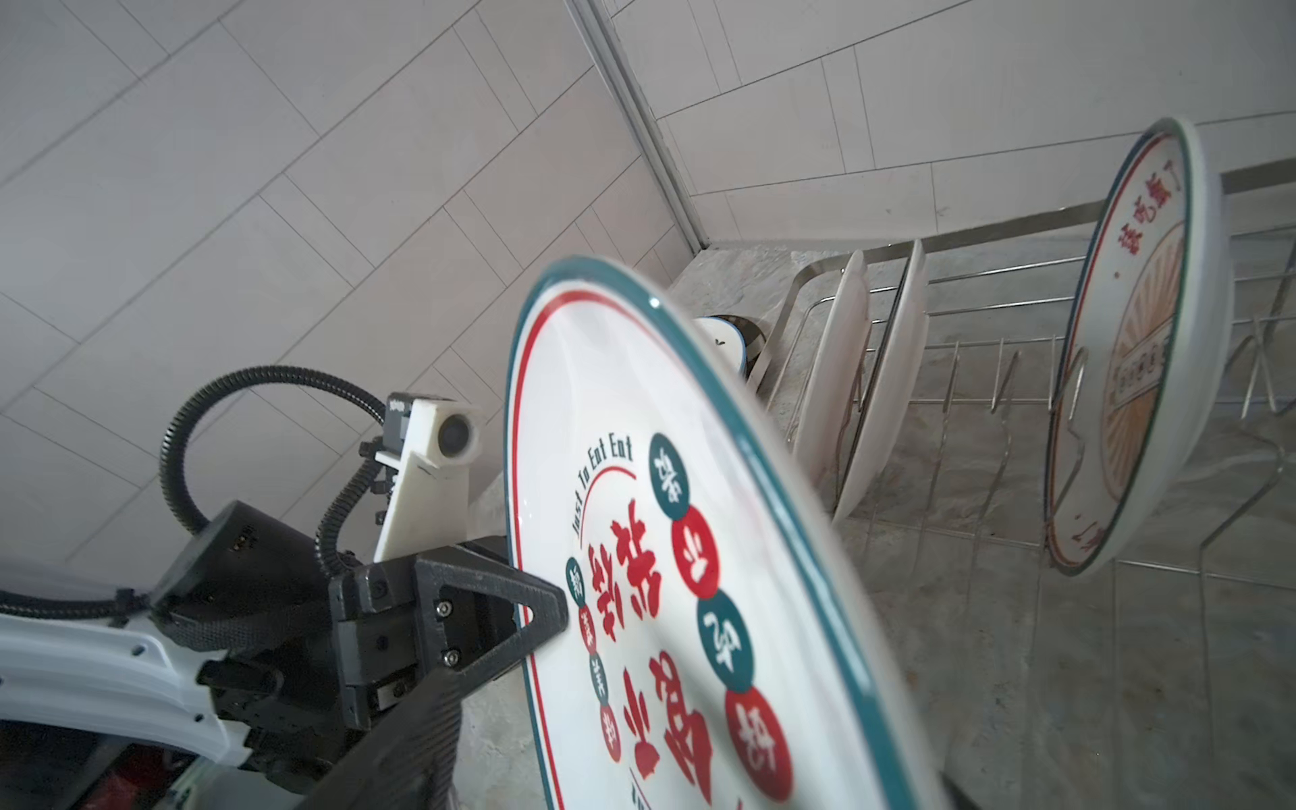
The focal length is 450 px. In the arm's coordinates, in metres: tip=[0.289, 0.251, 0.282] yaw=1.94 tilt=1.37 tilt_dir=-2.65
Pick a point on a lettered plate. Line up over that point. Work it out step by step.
Lettered plate: pixel (717, 690)
Spot straight below the gripper: (671, 736)
Offset right in the image ≈ 0.020 m
Offset up in the image ≈ -0.001 m
Image right, in the arm's axes = (cos(yaw), sin(yaw)) = (cos(1.94), sin(1.94)) = (-0.361, 0.933)
Image up, in the arm's axes = (-sin(yaw), cos(yaw)) = (-0.933, -0.361)
Move = offset right × image right + offset up × image up = 0.020 × (-0.361, 0.933) + (-0.001) × (-0.933, -0.361) = (-0.006, 0.019) m
Goal = tip + move = (0.289, 0.251) + (-0.006, 0.019) = (0.283, 0.270) m
Length of the move = √((-0.006)² + 0.019²) = 0.01992 m
Already lined up (within 0.02 m)? 0.01992 < 0.02, so yes
